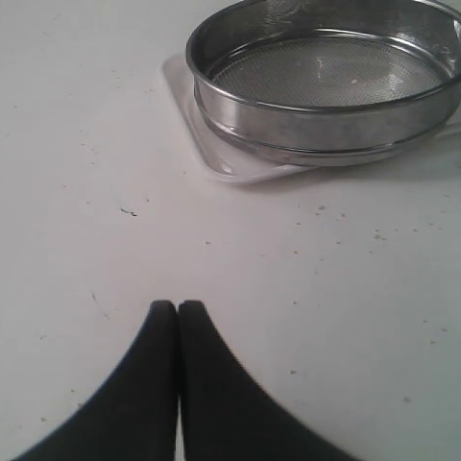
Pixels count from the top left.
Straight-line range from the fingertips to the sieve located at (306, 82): 13.3 inches.
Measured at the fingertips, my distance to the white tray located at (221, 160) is 9.7 inches.
